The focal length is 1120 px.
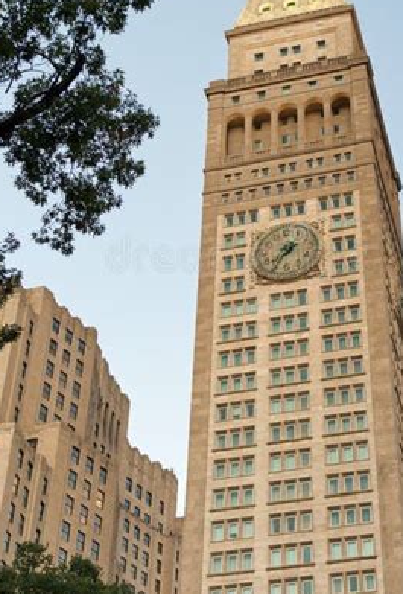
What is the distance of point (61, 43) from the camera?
79.7ft

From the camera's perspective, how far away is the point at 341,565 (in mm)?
70879

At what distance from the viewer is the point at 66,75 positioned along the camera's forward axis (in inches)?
948

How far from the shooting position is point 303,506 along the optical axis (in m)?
74.3

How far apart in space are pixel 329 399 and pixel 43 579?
4045 cm

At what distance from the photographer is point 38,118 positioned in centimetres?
2482

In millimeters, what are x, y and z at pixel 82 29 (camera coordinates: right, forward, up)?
(-2562, 24121, 5762)

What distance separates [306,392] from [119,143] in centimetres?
5572

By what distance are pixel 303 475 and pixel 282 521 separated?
11.2 ft

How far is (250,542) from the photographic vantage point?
73.8 metres

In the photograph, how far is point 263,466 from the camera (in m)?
77.0

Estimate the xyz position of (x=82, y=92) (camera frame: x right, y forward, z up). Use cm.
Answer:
(-261, 2465, 450)

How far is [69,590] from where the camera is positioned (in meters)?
40.9

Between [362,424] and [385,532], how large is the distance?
8.29 meters

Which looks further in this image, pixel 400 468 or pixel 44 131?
pixel 400 468

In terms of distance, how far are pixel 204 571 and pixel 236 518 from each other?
414 cm

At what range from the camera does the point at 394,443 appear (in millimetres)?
74982

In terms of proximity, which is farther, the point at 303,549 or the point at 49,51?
the point at 303,549

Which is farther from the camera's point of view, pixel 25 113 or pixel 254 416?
pixel 254 416

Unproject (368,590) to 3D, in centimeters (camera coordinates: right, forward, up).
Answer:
(1027, 6944, -1793)

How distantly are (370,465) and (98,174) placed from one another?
172 ft
